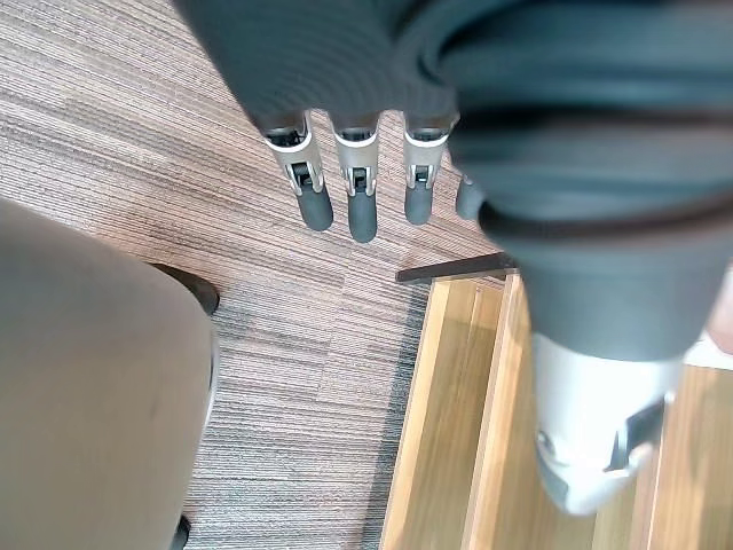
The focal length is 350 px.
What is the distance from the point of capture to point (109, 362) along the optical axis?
0.463 feet

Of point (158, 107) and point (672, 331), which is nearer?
point (672, 331)

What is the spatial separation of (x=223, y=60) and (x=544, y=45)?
0.062 meters

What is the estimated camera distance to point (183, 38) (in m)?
0.505

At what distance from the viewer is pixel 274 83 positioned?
0.076m

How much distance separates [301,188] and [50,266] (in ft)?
0.330

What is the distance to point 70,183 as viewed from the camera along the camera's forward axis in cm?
44.5

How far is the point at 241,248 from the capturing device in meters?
0.533

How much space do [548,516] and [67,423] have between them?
0.412m

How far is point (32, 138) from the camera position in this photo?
429 mm

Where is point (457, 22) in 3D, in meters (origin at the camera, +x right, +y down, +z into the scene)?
(0.011, -0.037, 0.049)

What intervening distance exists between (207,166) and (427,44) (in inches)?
21.51

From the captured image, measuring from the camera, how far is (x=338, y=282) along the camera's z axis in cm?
60.0

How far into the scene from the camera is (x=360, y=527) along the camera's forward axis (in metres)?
0.606

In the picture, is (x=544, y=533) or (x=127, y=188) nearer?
(x=544, y=533)

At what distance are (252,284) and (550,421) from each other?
521 millimetres

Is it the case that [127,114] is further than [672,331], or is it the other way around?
[127,114]

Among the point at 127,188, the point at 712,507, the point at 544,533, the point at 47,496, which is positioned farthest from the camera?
the point at 127,188

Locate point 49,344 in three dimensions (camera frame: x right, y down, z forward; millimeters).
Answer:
(-111, 20, 117)

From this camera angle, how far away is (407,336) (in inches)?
25.83

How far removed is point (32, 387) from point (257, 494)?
0.526 m

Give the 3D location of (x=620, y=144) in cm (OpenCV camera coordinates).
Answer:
(3.1, -1.8, 4.4)

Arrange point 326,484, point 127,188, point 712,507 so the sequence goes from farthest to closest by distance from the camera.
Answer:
point 326,484, point 127,188, point 712,507
